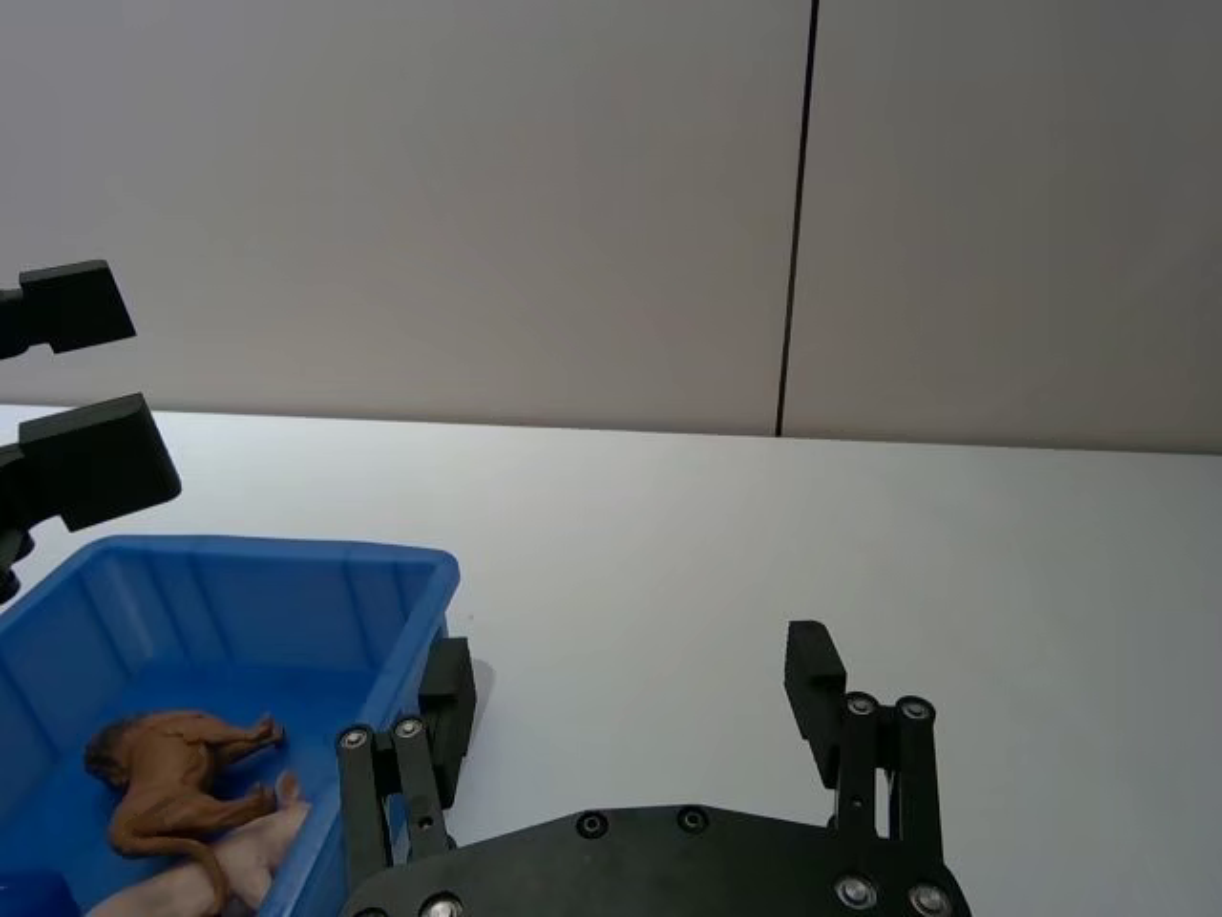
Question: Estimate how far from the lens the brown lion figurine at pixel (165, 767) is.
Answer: 28.0 cm

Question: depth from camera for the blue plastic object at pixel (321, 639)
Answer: 35.6 cm

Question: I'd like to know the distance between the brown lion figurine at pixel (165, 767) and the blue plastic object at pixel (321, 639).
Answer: 8.7 cm

